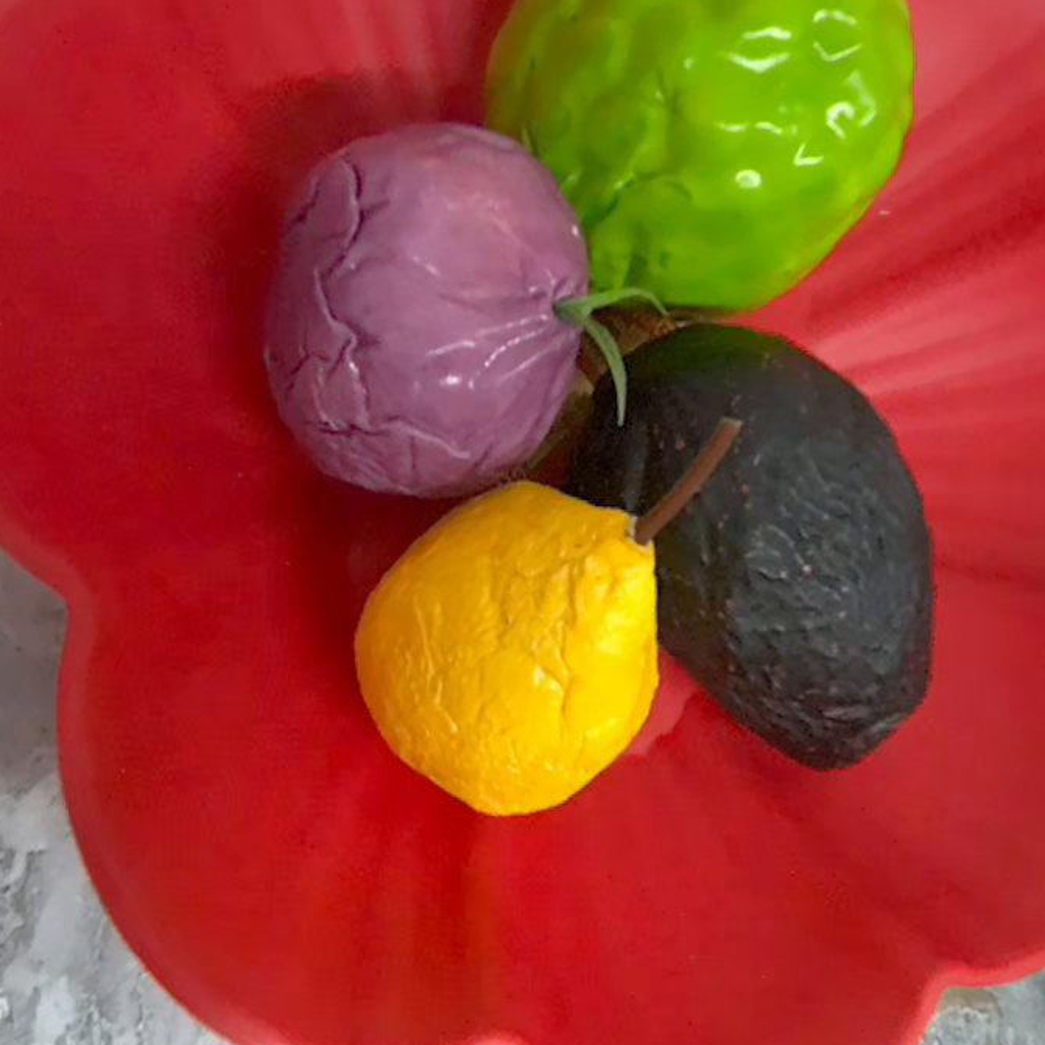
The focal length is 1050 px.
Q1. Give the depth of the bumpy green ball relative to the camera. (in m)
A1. 0.167 m

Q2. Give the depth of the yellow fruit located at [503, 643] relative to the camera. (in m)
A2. 0.165 m

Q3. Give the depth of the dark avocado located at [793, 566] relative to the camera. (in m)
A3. 0.182 m

